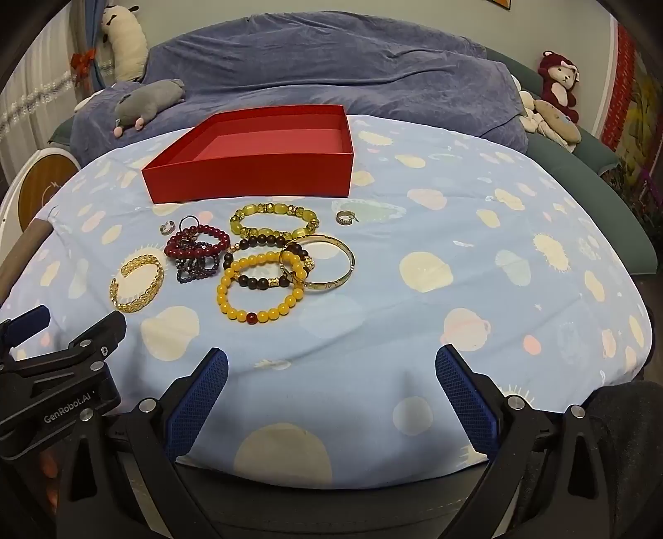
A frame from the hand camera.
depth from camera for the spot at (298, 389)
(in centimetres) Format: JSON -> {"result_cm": 13.6}
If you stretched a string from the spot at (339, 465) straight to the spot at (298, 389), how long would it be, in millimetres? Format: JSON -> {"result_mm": 50}
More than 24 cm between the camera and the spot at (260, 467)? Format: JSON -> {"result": false}
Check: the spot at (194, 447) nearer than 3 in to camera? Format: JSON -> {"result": false}
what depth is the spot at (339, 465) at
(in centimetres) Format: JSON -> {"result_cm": 11.0}
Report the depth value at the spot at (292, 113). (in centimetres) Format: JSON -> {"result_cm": 38.2}
